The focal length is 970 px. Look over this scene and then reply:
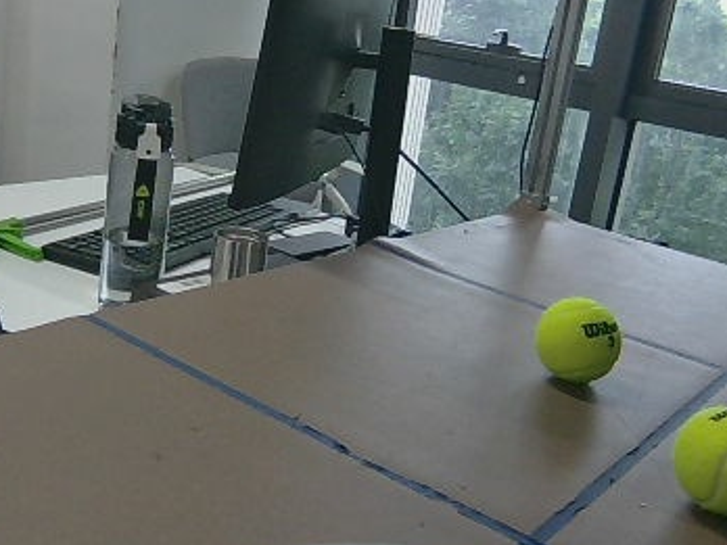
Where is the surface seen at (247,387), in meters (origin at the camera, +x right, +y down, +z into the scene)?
(-0.083, 0.082, 0.693)

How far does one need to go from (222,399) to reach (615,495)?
26.4 centimetres

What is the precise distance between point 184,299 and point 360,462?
0.288 m

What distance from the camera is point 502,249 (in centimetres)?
117.7

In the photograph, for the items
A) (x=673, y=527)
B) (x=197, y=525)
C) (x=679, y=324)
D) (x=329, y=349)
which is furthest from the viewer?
(x=679, y=324)

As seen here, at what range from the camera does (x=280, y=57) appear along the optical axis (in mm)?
1005

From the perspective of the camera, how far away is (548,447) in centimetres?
67.9

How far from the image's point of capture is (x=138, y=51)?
2341 mm

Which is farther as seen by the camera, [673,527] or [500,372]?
[500,372]

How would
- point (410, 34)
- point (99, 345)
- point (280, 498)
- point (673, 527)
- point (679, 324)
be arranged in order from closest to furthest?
point (280, 498) → point (673, 527) → point (99, 345) → point (679, 324) → point (410, 34)

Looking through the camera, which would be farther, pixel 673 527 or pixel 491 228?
pixel 491 228

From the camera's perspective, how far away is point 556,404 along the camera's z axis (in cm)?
75.2

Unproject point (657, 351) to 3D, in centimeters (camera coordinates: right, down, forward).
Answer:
(26.5, 7.2, 90.2)

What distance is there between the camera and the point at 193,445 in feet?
1.976

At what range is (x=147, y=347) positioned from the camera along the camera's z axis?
2.401 ft

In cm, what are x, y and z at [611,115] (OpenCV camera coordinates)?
(68.6, -43.6, 272.7)

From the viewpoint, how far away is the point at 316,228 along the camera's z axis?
58.23 inches

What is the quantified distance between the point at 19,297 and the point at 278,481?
58.5cm

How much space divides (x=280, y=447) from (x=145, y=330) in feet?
0.651

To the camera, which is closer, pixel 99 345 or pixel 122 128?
pixel 99 345

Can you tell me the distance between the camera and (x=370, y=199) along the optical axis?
4.081 feet

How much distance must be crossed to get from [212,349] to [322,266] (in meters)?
0.271

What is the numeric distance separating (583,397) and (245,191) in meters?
0.428
